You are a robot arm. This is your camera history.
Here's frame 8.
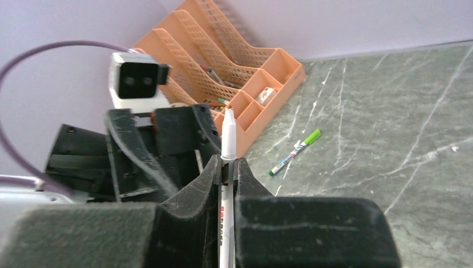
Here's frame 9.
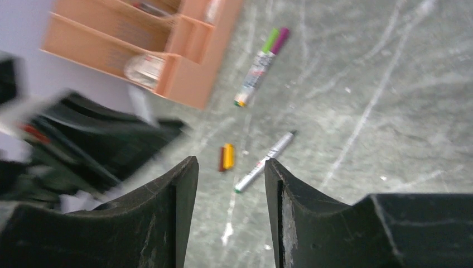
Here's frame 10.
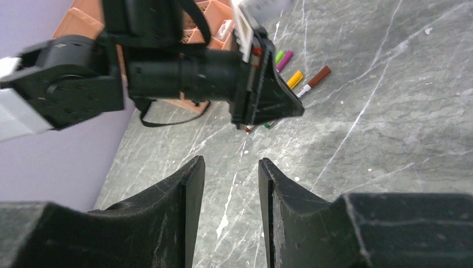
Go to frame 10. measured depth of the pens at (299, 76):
0.417 m.
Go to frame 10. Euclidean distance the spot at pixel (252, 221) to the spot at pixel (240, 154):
0.122 m.
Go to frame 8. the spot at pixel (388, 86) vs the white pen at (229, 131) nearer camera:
The white pen at (229, 131).
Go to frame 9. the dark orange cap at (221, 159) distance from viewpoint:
0.415 m.
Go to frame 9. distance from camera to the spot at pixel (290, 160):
0.325 m.
